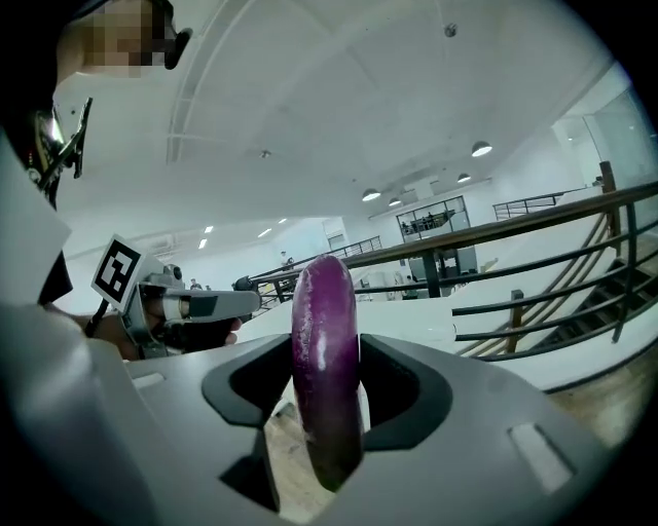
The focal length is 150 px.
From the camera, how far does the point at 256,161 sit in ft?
7.918

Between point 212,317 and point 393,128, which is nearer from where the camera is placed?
point 212,317

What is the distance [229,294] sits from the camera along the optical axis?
0.151 m

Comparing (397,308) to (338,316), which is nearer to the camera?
(338,316)

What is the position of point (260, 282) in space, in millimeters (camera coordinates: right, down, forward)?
(-786, 226, 1670)

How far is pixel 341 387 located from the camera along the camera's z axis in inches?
3.48

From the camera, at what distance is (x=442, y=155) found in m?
3.637

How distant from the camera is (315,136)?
2465 mm

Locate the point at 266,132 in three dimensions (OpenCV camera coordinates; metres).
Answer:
(-1.033, -2.133, 2.002)

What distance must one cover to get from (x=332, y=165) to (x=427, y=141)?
268.0 cm

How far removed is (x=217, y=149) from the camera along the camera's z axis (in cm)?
183.1

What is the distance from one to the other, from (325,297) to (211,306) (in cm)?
12.9

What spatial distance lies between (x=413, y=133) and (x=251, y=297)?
4.648m

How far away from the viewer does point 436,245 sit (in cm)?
63.4

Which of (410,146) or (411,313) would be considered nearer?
(411,313)

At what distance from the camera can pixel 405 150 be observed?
3490 millimetres

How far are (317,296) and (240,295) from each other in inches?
4.38

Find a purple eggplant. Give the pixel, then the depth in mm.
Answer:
(325,350), 91 mm
